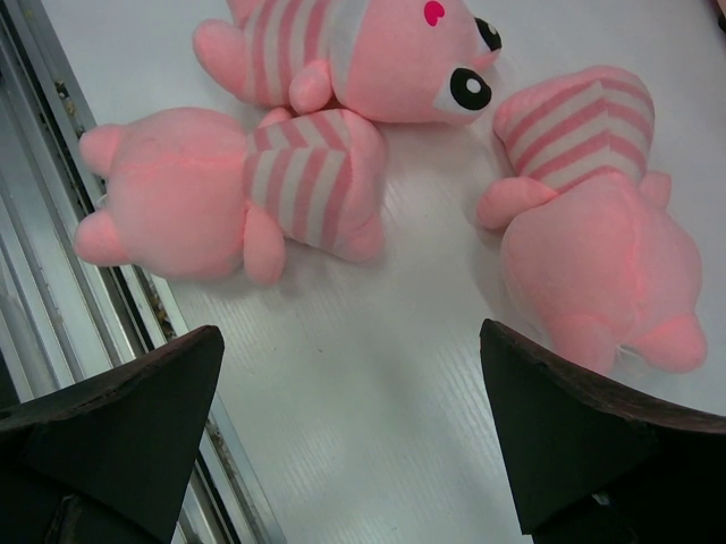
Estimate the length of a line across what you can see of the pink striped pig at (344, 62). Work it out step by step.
Physical size ~ 19.7 cm
Edge pixels: (200, 62), (492, 62)
Apparent size = 492 - 200 = 292 px
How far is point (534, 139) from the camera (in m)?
0.28
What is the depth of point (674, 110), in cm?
32.7
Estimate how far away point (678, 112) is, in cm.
32.6
